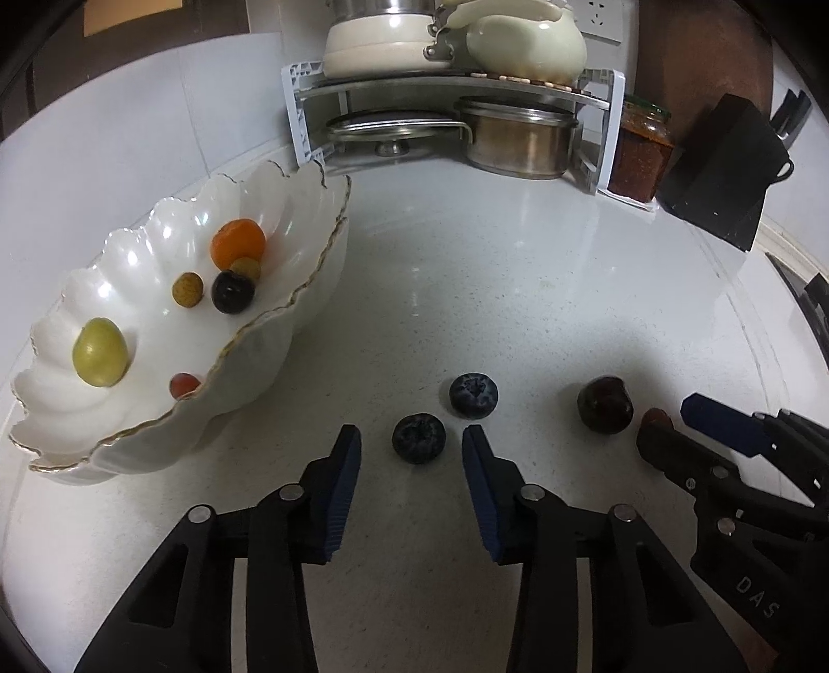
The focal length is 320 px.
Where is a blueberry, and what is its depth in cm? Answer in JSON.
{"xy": [418, 438], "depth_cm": 12.7}
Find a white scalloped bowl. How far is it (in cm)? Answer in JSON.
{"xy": [228, 358], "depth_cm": 8.6}
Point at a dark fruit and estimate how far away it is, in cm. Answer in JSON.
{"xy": [605, 407], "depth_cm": 12.1}
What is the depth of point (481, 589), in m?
0.095
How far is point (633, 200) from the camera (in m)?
0.301
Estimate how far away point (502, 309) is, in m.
0.190
